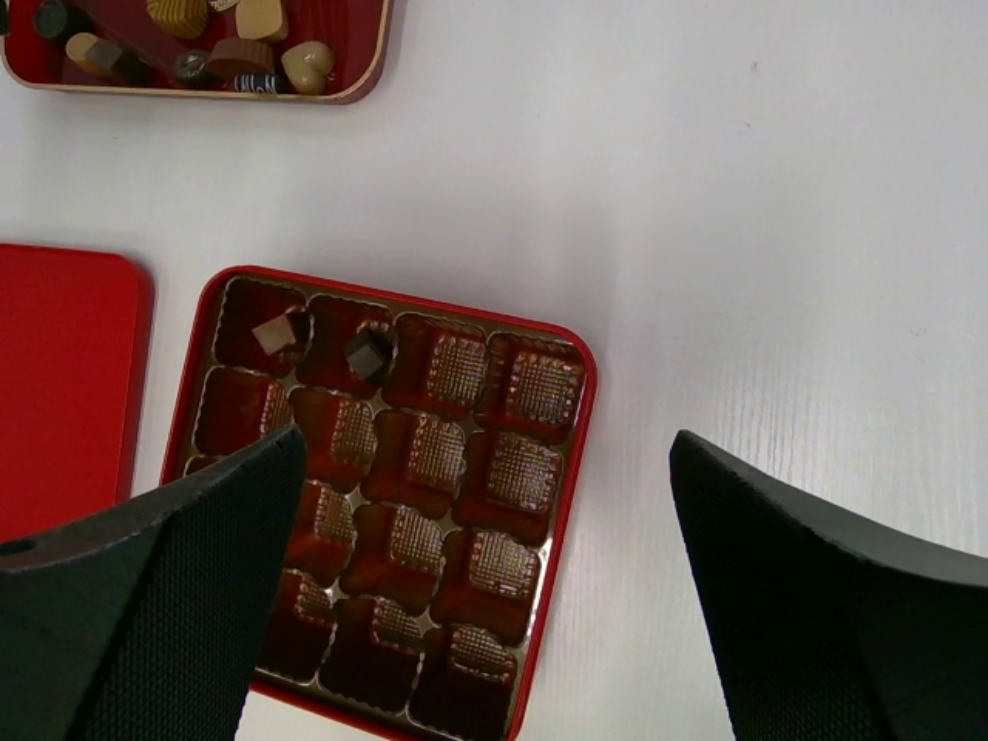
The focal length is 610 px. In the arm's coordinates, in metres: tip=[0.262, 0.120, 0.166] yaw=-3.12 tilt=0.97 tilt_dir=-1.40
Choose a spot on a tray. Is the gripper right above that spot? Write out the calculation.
Tray: pixel (420, 471)
Going straight down, the gripper lands at: (555, 432)
Gap right in the image ≈ -0.065 m
Gap up in the image ≈ -0.020 m
Image right, in the arm's axes = (cos(yaw), sin(yaw)) = (cos(-3.12), sin(-3.12)) = (-1.000, -0.022)
Image up, in the arm's axes = (-sin(yaw), cos(yaw)) = (0.022, -1.000)
Move = gap right × image right + gap up × image up = -0.065 × (-1.000, -0.022) + (-0.020) × (0.022, -1.000) = (0.065, 0.021) m
New position = tip + move = (0.262, 0.120) + (0.065, 0.021) = (0.327, 0.141) m
Distance to move = √(0.065² + 0.021²) = 0.068 m
Lined up (within 0.02 m)? 0.068 ≥ 0.02, so no
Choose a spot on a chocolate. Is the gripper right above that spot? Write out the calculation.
Chocolate: pixel (235, 57)
Going straight down, the gripper lands at: (555, 432)
Gap right in the image ≈ -0.165 m
Gap up in the image ≈ 0.196 m
Image right, in the arm's axes = (cos(yaw), sin(yaw)) = (cos(-3.12), sin(-3.12)) = (-1.000, -0.022)
Image up, in the arm's axes = (-sin(yaw), cos(yaw)) = (0.022, -1.000)
Move = gap right × image right + gap up × image up = -0.165 × (-1.000, -0.022) + 0.196 × (0.022, -1.000) = (0.169, -0.192) m
New position = tip + move = (0.262, 0.120) + (0.169, -0.192) = (0.431, -0.072) m
Distance to move = √(0.169² + (-0.192)²) = 0.256 m
Lined up (within 0.02 m)? 0.256 ≥ 0.02, so no
